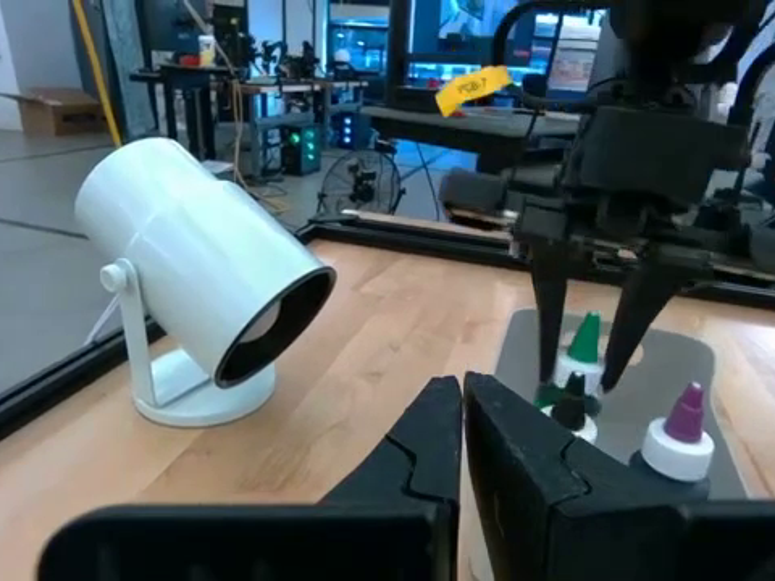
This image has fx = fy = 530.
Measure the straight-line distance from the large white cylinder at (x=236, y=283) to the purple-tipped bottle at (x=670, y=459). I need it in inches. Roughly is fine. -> About 10 in apart.
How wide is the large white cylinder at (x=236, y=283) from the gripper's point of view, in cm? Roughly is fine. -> It measures about 9 cm.
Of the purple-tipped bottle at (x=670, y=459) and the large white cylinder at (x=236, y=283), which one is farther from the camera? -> The large white cylinder.
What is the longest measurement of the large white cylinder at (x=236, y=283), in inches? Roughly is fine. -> I'd guess 7 in.
